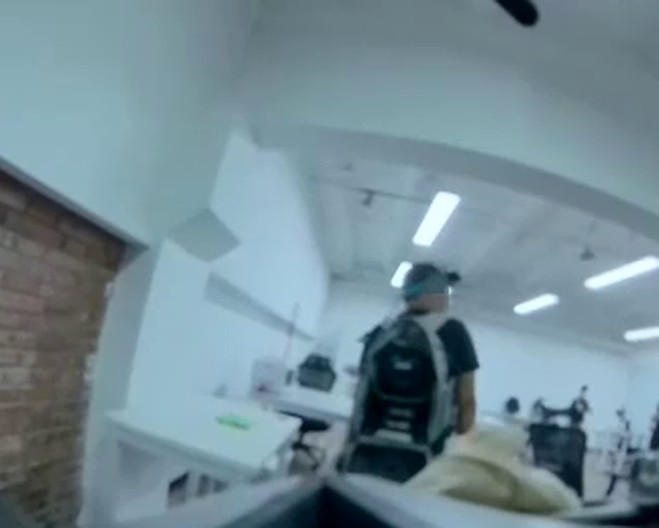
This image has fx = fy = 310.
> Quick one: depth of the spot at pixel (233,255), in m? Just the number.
1.904
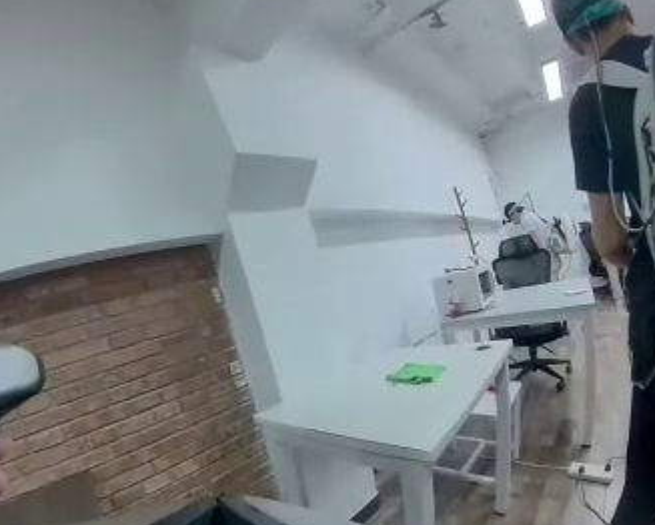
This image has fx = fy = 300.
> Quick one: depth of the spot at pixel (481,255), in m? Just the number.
3.497
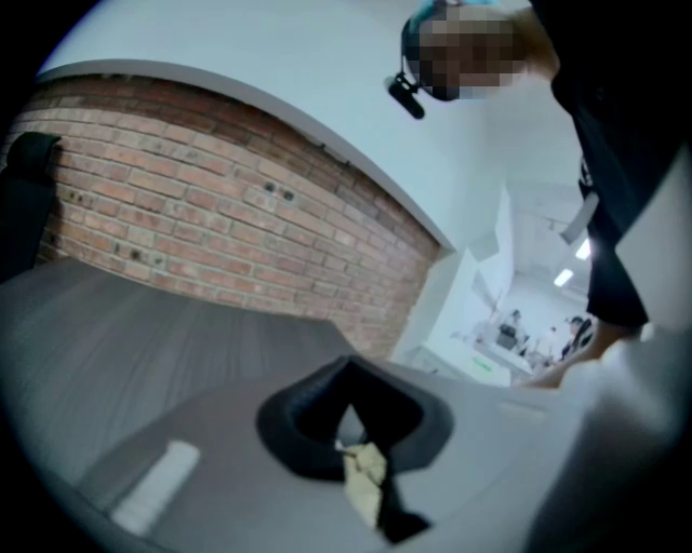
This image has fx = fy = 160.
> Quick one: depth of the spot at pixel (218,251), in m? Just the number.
0.446
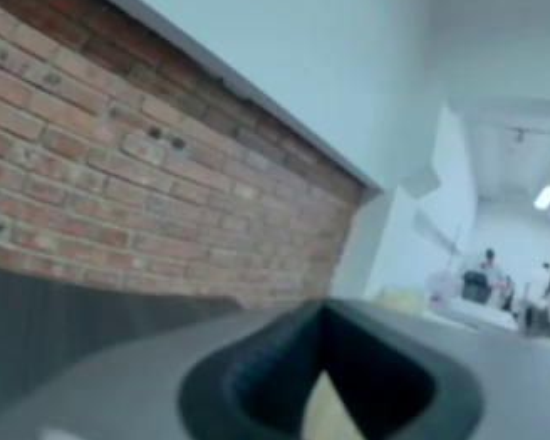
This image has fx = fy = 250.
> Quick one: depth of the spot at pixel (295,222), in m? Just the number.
1.071
